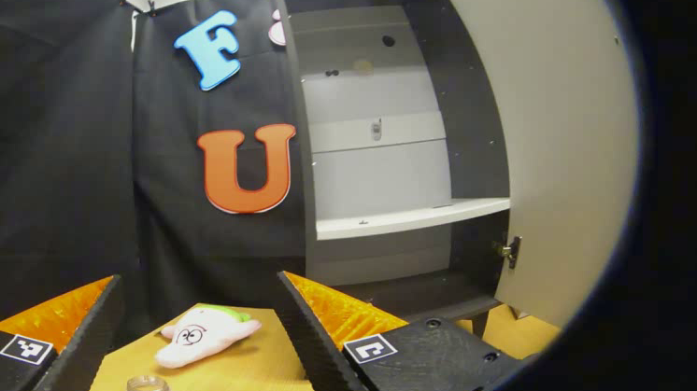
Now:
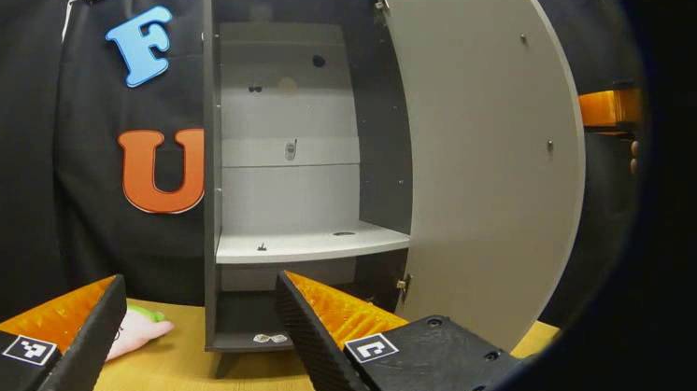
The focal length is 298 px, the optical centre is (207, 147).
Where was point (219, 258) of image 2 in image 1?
[321, 234]
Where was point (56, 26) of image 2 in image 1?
[124, 38]
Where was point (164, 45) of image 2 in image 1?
[233, 47]
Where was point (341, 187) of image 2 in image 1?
[430, 166]
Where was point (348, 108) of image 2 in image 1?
[425, 83]
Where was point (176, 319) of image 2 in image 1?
[262, 319]
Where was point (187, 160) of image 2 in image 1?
[269, 156]
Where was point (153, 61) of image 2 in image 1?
[225, 63]
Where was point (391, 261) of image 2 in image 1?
[489, 228]
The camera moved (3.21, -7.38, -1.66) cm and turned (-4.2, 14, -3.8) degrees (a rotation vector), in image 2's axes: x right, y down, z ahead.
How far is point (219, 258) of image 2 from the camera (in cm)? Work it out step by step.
Match in image 1: (321, 234)
Lens distortion: too large to triangulate
Estimated depth ≈ 40.4 cm
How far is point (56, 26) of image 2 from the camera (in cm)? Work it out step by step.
Match in image 1: (124, 38)
Lens distortion: too large to triangulate
Estimated depth ≈ 91.2 cm
